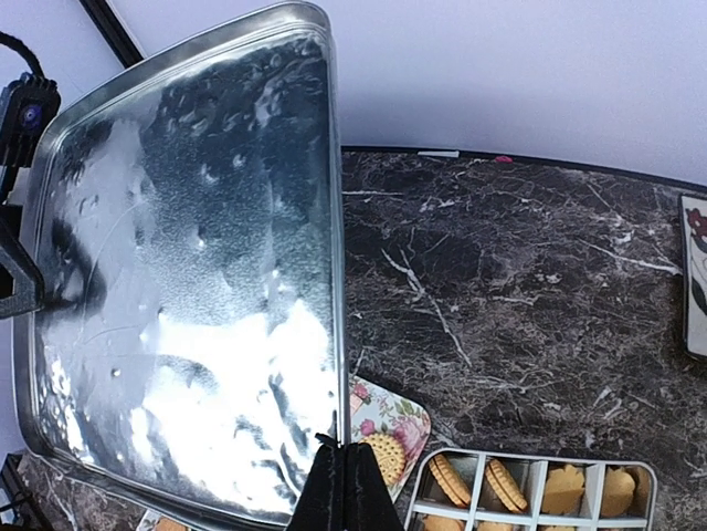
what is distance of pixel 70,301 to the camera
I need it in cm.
around 14.8 cm
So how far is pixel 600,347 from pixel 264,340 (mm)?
around 321 mm
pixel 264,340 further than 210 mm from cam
no
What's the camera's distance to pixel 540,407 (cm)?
around 28.4 cm
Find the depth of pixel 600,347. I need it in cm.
around 29.1 cm
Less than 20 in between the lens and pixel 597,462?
yes
